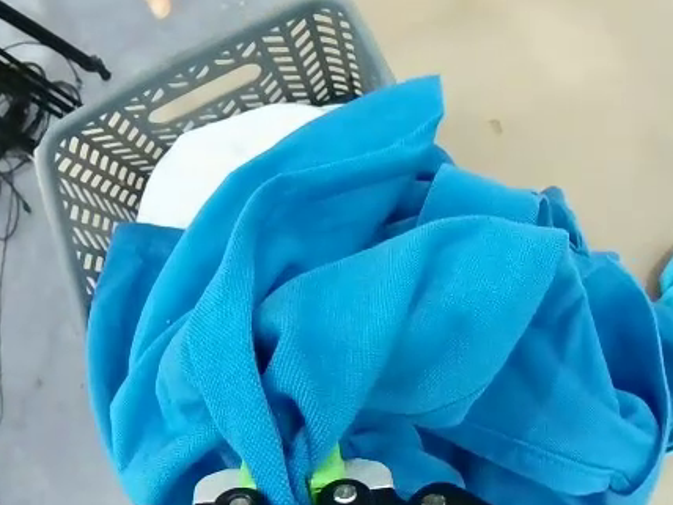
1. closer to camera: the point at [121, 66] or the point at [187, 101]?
the point at [187, 101]
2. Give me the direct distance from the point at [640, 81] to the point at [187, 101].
0.35 m
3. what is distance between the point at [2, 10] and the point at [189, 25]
0.57 m
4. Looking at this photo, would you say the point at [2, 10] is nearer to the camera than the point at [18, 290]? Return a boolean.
true
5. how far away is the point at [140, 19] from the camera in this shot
1.54 m
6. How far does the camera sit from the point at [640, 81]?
0.41 m
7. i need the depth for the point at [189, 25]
1.51 m
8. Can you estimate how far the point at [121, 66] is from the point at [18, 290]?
0.72 m
